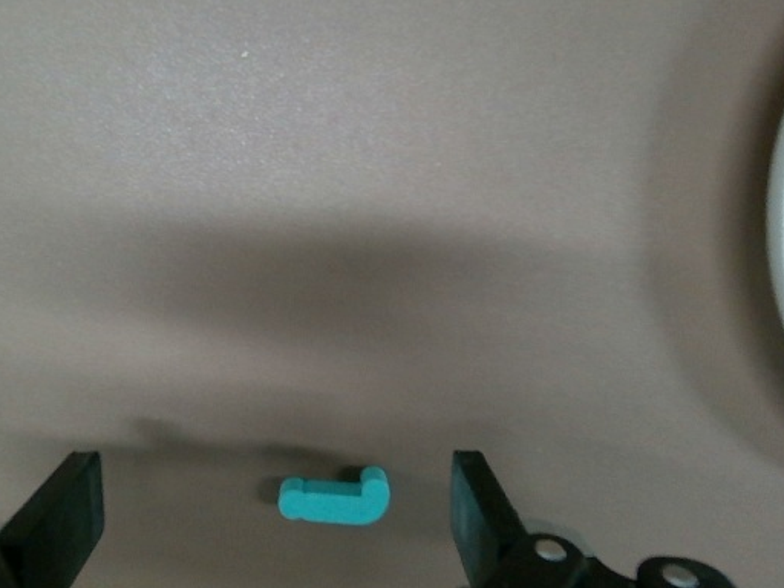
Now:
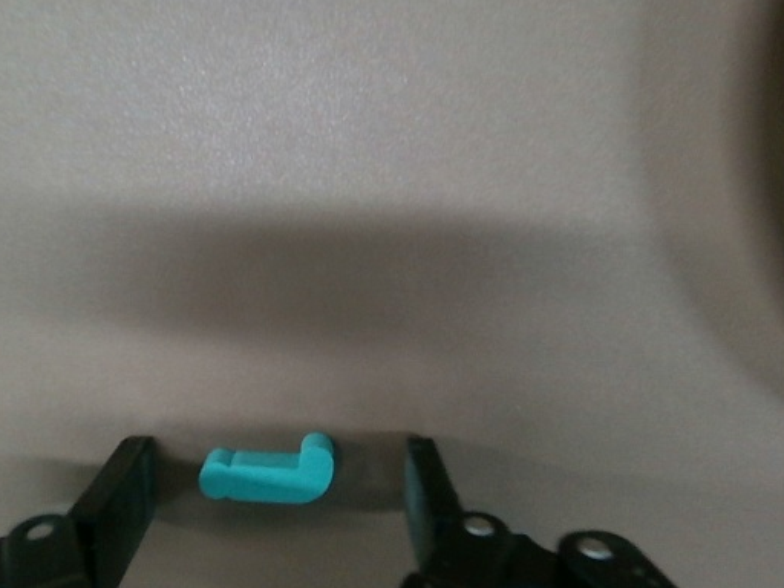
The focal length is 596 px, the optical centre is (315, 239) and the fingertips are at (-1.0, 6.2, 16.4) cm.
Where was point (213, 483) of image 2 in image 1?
[289, 506]
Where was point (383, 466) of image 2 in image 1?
[424, 476]
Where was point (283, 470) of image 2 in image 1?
[348, 497]
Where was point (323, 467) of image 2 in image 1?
[381, 494]
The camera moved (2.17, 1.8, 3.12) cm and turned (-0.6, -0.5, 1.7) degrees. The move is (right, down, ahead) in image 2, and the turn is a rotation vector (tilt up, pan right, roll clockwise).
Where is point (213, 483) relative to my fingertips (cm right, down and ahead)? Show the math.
Same point in image 1: (289, 506)
Lens distortion: small
Without the rotation = (289, 506) rotated by (0.6, 0.5, -1.7) degrees = (302, 499)
Shift in x = 302 − 213 = 89 px
Pixels from centre = 302 − 315 = -13 px
Depth = (focal length × move right − pixels from centre × move ahead) / shift = (596 × 2.17 − (-13) × 3.12) / 89 = (1293.32 − (-40.56)) / 89 = 1333.88 / 89 = 15.0 cm
Right of the camera = (x − centre x) × depth / focal length = (213 − 315) × 15.0 / 596 = -2.6 cm
Down from the camera = (y − centre y) × depth / focal length = (483 − 239) × 15.0 / 596 = 6.1 cm
From the fingertips = (right, down, depth) − fingertips = (-2.6, 6.1, 15.0) − (-1.0, 6.2, 16.4) = (-1.6, -0.1, -1.4) cm
Between the fingers? yes
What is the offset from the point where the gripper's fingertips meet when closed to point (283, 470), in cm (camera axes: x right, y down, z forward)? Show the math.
Same point in image 1: (348, 497)
Lens distortion: small
Without the rotation = (348, 497) rotated by (0.6, 0.5, -1.7) degrees = (361, 489)
Shift in x = 361 − 283 = 78 px
Pixels from centre = 361 − 315 = 46 px
Depth = (focal length × move right − pixels from centre × move ahead) / shift = (596 × 2.17 − 46 × 3.12) / 78 = (1293.32 − 143.52) / 78 = 1149.8 / 78 = 14.7 cm
Right of the camera = (x − centre x) × depth / focal length = (283 − 315) × 14.7 / 596 = -0.8 cm
Down from the camera = (y − centre y) × depth / focal length = (470 − 239) × 14.7 / 596 = 5.7 cm
From the fingertips = (right, down, depth) − fingertips = (-0.8, 5.7, 14.7) − (-1.0, 6.2, 16.4) = (0.2, -0.5, -1.7) cm
Between the fingers? yes
